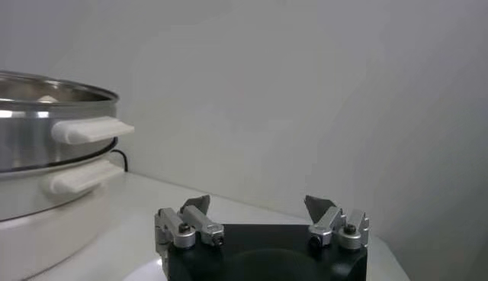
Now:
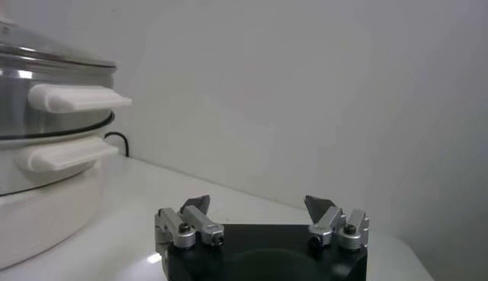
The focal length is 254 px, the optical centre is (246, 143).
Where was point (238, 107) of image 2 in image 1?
[229, 123]
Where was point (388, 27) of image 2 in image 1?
[359, 49]
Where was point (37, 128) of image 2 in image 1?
[54, 157]
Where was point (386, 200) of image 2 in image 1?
[367, 203]
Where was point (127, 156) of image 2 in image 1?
[127, 171]
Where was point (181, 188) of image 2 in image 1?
[178, 200]
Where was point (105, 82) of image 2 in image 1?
[110, 111]
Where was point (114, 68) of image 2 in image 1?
[117, 98]
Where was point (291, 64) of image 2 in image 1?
[275, 83]
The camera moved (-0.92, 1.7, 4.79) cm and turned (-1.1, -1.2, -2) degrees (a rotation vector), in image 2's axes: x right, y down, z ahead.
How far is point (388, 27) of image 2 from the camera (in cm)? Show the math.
In image 1: (359, 49)
Lens distortion: small
Without the rotation = (359, 49) rotated by (1.1, 1.2, 2) degrees = (370, 47)
Shift in y = 47 − 27 = 20 px
Pixels from centre = 47 − 143 = -96 px
Depth = (focal length × move down − pixels from centre × move ahead) / shift = (254 × 1.7 − (-96) × 4.79) / 20 = (431.8 − (-459.84)) / 20 = 891.64 / 20 = 44.6 cm
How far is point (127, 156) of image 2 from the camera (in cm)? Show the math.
In image 1: (127, 171)
Lens distortion: small
Without the rotation = (127, 171) rotated by (1.1, 1.2, 2) degrees = (133, 162)
Shift in x = 133 − 127 = 6 px, too small to triangulate
Estimated depth ≈ 61.4 cm
